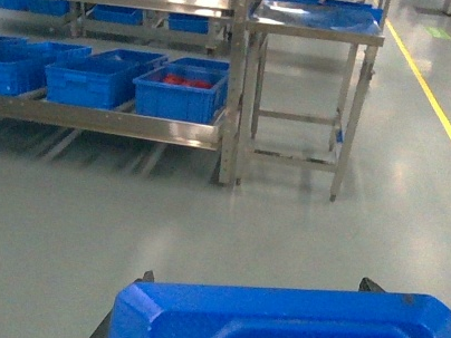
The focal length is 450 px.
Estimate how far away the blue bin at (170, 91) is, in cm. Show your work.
True size: about 41.4 cm
Edges: (135, 86), (225, 99)
Size in pixels = sqrt((225 - 135)^2 + (99 - 86)^2) = 91 px
Depth = focal length * true size / size in pixels = 450 * 41.4 / 91 = 204.7 cm
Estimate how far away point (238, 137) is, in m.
2.129
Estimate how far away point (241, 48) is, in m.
1.834
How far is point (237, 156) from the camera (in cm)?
217.1
